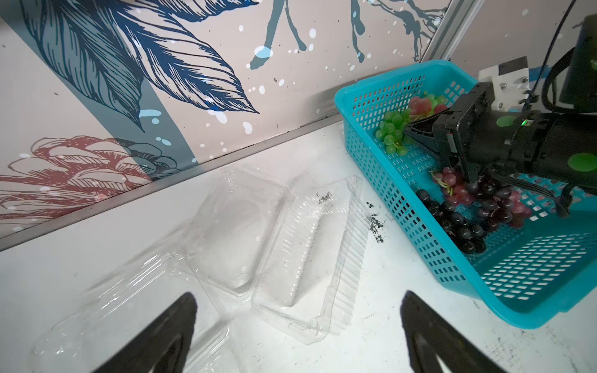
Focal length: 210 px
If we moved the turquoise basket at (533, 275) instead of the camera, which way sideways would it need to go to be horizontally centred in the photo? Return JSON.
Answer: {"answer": "left"}
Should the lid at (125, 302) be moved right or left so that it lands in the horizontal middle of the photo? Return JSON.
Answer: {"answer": "right"}
